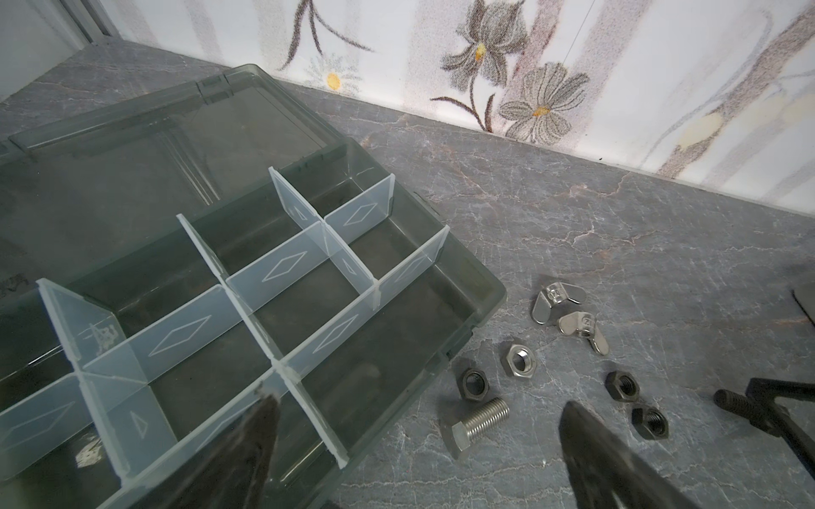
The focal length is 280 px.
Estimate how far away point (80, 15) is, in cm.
35.5
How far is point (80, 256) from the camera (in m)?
0.226
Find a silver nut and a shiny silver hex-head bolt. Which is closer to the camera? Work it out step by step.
Silver nut: at (519, 361), depth ≈ 23.7 cm
Shiny silver hex-head bolt: at (459, 435), depth ≈ 18.8 cm
Depths: 18.8 < 23.7
Answer: shiny silver hex-head bolt
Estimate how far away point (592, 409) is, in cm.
22.9
